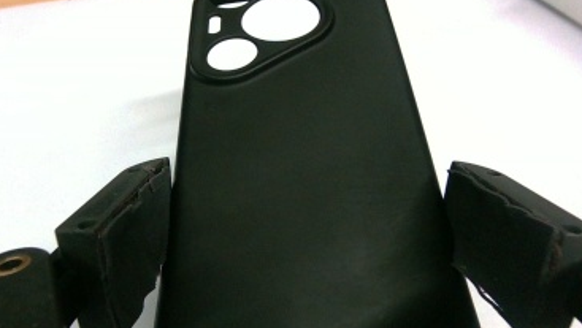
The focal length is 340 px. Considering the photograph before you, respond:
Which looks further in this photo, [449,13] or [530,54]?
[449,13]

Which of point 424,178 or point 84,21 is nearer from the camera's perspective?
point 424,178

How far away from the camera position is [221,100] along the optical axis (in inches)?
5.01

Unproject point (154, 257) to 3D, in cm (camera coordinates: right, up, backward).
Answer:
(-3.5, -2.4, -8.5)

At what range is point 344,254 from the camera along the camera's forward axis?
9.0 cm

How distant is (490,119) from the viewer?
228mm

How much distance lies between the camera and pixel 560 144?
22.1 centimetres

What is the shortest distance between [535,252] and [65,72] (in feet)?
0.86

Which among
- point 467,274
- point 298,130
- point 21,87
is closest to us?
point 467,274

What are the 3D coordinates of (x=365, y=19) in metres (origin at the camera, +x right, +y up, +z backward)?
(0.033, 0.065, -0.156)

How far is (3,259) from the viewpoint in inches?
2.37

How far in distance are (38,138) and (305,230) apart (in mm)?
180

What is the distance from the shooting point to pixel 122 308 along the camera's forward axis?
0.07 meters

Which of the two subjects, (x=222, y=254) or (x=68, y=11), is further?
(x=68, y=11)

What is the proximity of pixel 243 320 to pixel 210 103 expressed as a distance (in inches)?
3.04

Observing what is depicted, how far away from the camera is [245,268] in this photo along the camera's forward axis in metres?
0.09

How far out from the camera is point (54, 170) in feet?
0.58

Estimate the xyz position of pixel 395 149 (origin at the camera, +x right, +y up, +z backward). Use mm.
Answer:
(32, 4, -107)

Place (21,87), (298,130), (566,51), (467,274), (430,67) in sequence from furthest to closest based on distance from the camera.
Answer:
(566,51)
(430,67)
(21,87)
(298,130)
(467,274)

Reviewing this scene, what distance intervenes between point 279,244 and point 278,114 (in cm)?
4.8

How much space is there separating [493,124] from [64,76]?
0.926 feet

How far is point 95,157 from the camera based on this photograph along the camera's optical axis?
18.5 cm

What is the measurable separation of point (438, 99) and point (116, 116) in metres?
0.21
